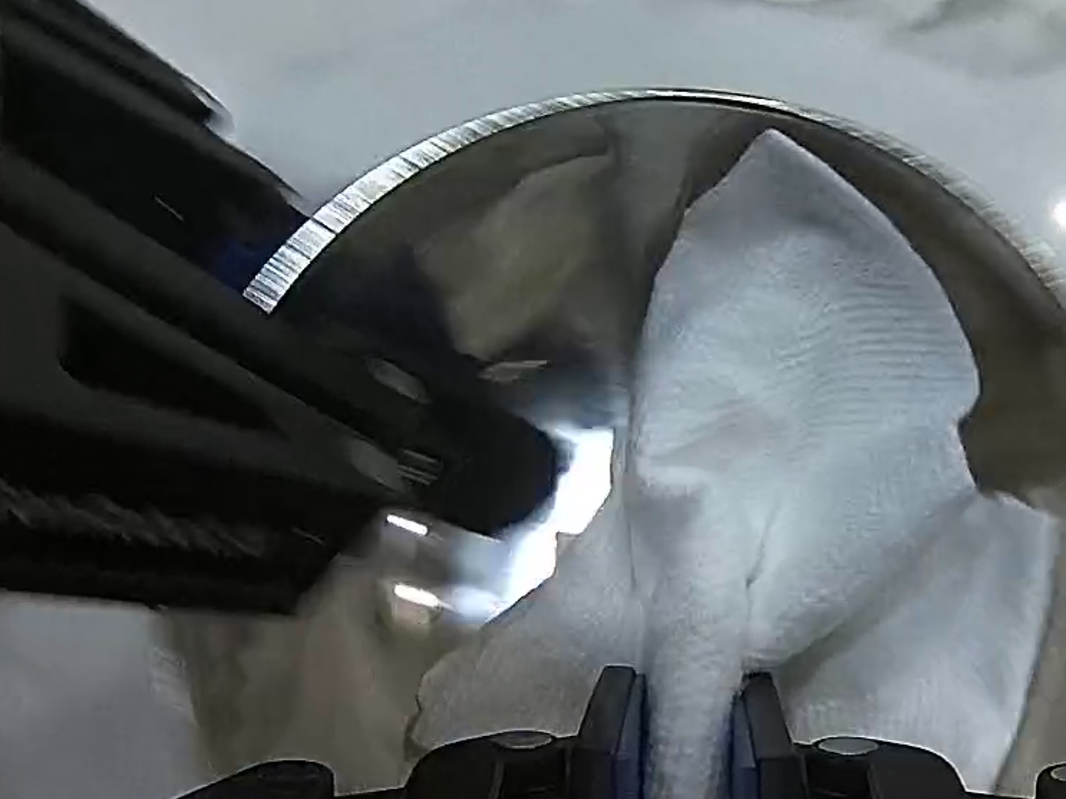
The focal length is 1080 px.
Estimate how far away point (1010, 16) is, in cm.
23.3
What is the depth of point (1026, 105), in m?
0.227
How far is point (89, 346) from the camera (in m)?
0.081
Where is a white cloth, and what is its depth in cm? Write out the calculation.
Pixel: (795, 515)
Opposite edges: (594, 519), (1006, 750)
Span in pixels = √((1006 − 594)² + (750 − 519)²) = 472 px
True span ≈ 6.4 cm
Depth = focal length × true span ÷ span in pixels = 1080 × 6.4 ÷ 472 = 14.6 cm
